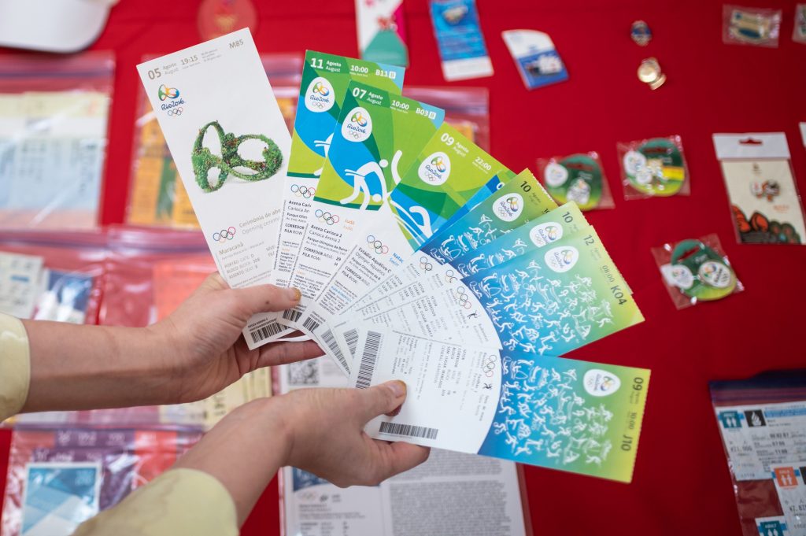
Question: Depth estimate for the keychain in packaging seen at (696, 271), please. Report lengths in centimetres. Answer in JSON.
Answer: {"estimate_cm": 67.9}

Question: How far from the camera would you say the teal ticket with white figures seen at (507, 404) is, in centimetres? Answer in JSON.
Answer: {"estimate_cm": 50.5}

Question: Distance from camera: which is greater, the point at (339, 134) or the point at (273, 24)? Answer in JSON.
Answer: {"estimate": "point at (273, 24)"}

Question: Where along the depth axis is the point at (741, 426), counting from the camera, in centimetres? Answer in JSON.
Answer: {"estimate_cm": 64.0}

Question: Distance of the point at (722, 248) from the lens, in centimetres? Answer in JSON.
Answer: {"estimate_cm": 69.1}

